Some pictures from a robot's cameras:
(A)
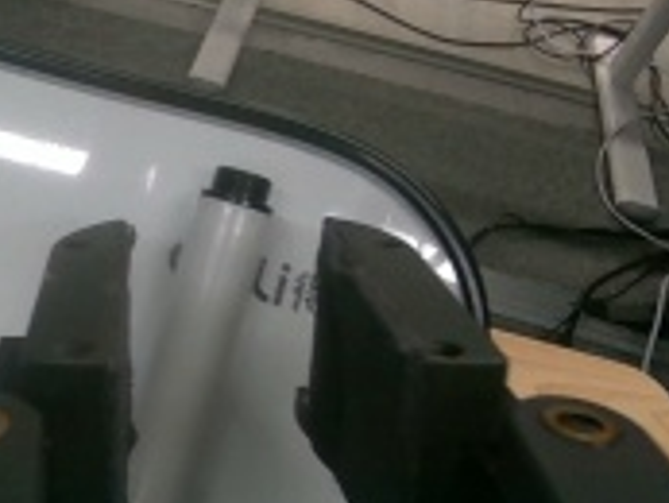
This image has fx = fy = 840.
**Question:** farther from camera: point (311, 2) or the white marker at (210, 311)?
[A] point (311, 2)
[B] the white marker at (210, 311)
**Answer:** A

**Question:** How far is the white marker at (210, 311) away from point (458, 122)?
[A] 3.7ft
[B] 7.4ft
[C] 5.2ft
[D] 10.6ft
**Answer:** C

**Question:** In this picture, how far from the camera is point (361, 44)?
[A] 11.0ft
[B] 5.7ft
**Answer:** B

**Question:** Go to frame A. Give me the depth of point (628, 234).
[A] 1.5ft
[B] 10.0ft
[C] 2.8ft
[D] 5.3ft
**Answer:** D

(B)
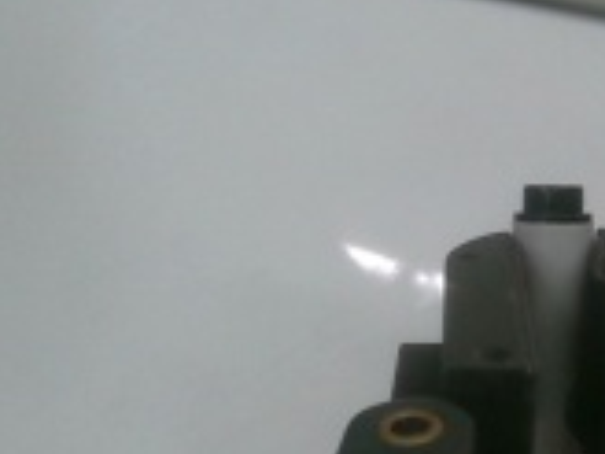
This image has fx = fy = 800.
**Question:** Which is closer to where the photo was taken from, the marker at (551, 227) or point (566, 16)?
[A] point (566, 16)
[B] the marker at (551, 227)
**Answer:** B

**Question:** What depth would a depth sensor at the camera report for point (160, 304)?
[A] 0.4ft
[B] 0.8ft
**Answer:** B

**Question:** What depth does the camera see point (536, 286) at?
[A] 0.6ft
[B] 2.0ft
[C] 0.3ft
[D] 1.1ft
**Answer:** C

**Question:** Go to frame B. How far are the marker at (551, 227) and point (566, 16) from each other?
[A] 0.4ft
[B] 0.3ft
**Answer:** A

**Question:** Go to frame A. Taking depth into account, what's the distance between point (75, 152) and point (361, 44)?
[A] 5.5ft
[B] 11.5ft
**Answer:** A

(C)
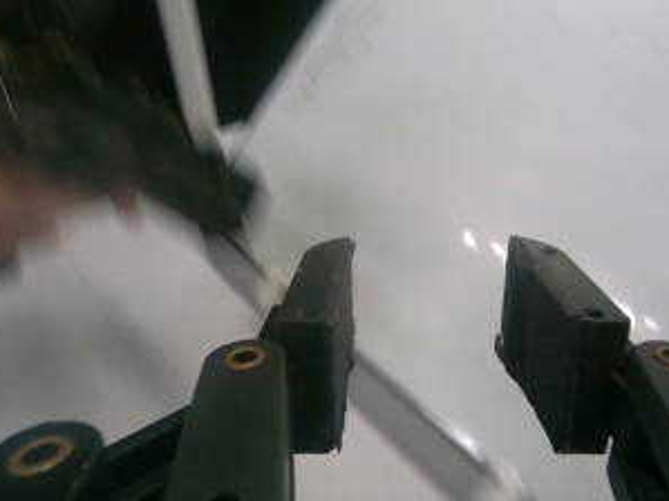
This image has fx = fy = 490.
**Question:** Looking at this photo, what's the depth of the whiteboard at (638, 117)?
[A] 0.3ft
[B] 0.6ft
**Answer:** B

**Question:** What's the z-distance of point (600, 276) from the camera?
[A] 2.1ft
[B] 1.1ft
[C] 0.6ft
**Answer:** C

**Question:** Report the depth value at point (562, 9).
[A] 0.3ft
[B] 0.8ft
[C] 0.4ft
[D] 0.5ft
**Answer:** B

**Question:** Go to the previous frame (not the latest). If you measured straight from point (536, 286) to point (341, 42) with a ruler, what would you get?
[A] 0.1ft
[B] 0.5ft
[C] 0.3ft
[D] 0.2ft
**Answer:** B

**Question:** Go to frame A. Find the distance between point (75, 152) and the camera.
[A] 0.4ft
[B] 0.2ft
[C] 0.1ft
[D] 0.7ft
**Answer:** A

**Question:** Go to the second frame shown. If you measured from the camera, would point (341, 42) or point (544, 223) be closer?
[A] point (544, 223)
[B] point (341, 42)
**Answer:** A

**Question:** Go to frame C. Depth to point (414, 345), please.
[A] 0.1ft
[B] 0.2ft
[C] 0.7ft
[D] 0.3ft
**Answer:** C

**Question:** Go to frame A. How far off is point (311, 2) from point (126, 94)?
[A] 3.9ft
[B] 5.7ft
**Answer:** B

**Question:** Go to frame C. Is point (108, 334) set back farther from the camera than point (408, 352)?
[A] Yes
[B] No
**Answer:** A

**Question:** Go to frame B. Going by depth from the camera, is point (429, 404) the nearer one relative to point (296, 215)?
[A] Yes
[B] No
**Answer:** A

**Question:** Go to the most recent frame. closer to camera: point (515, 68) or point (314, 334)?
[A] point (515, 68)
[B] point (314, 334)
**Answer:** B

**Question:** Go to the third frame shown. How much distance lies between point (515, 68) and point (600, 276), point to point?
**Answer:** 0.4ft

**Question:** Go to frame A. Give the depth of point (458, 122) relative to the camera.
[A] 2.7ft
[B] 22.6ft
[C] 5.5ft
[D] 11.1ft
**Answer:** C

